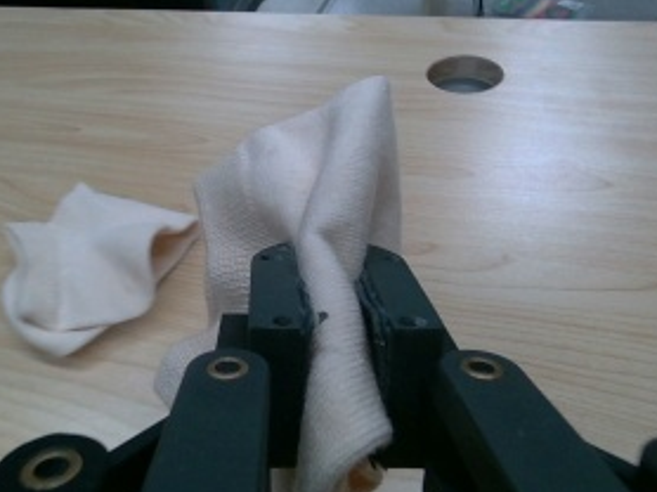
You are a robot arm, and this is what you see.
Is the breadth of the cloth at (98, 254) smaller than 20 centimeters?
yes
